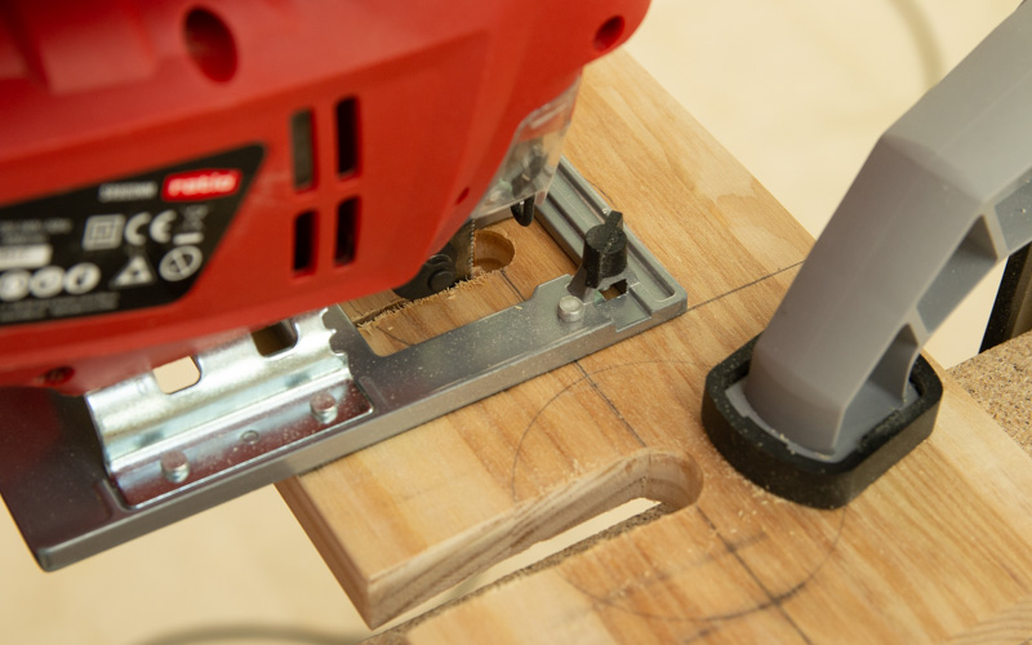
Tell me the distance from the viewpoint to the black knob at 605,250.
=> 44.4 centimeters
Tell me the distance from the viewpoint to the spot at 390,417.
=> 42.6 centimeters
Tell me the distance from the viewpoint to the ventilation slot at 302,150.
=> 36.7 centimeters
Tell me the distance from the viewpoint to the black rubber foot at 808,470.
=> 41.3 centimeters
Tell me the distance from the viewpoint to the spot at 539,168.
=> 42.3 centimeters
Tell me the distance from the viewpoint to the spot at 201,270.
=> 37.3 centimeters
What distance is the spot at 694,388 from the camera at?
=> 44.5 centimeters
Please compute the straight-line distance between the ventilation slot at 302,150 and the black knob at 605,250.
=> 10.2 centimeters
